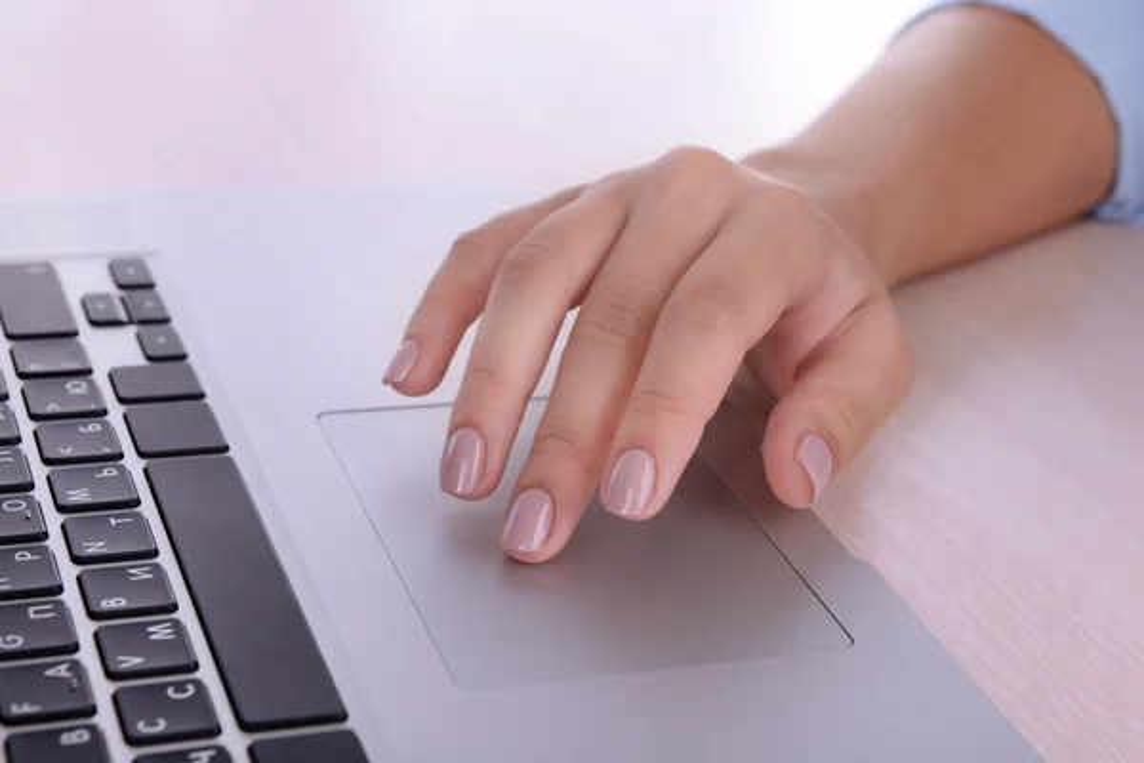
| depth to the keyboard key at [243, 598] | 46.4 cm |
